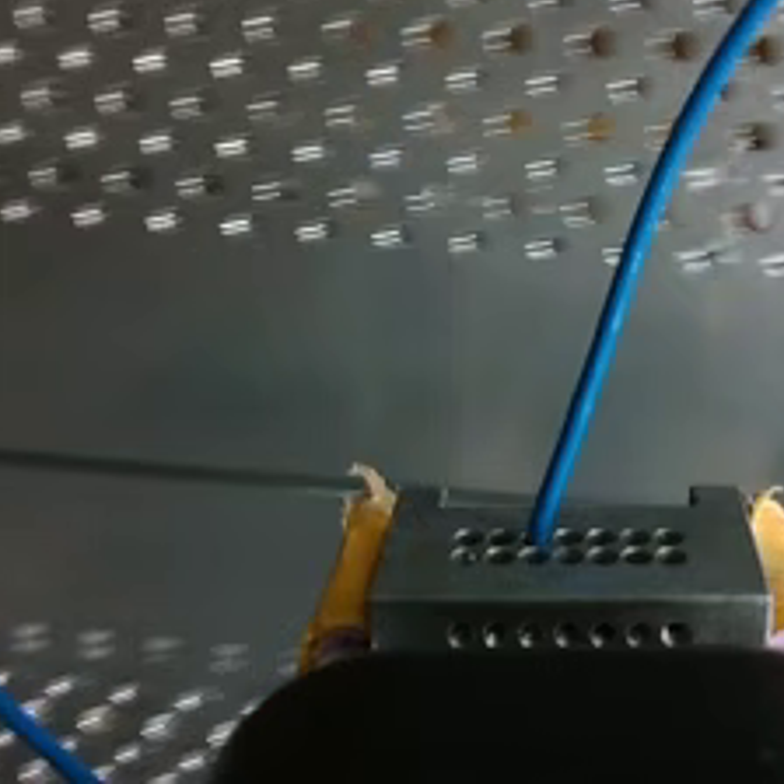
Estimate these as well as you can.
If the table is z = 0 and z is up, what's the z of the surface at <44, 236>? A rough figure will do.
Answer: 0 mm
